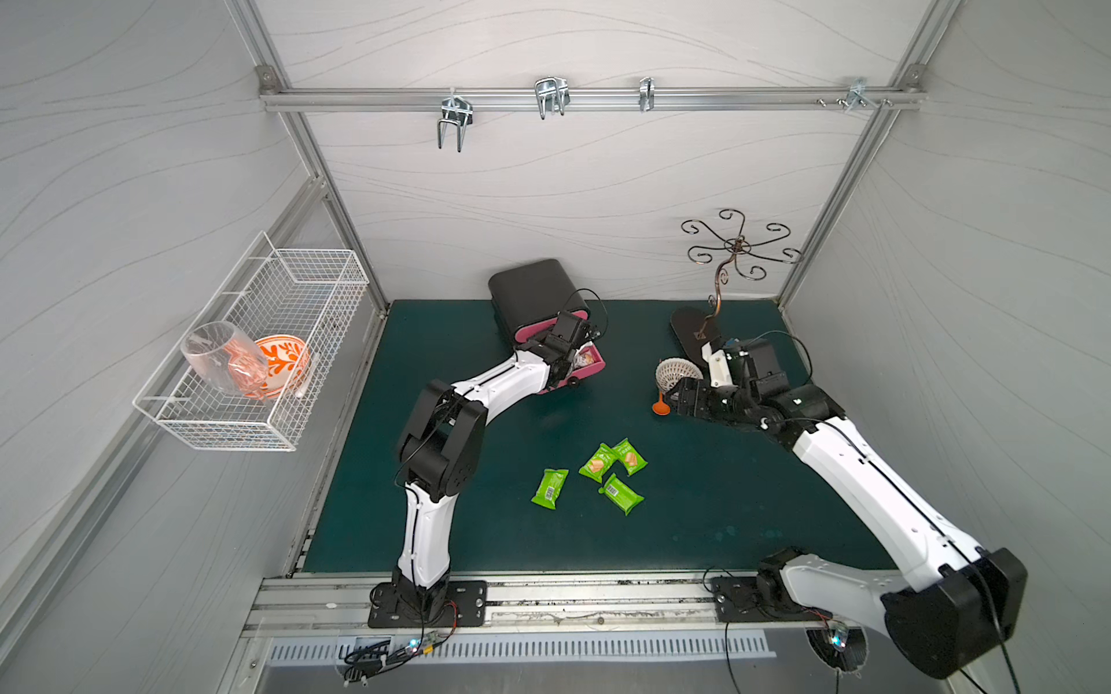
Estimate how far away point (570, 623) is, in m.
0.74
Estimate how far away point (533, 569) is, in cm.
80.3
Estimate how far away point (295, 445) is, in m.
0.61
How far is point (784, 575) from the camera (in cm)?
63.9
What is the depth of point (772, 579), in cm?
66.8
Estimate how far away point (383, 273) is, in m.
1.19
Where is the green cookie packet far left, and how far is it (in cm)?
(552, 482), 87.4 cm
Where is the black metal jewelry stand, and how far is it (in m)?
(738, 246), 0.905 m
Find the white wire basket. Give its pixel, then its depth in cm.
(275, 327), 75.8 cm
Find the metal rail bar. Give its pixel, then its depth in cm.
(818, 99), 80.6 cm
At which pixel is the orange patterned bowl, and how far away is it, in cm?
(289, 360), 68.5 cm
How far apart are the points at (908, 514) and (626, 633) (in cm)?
50.3
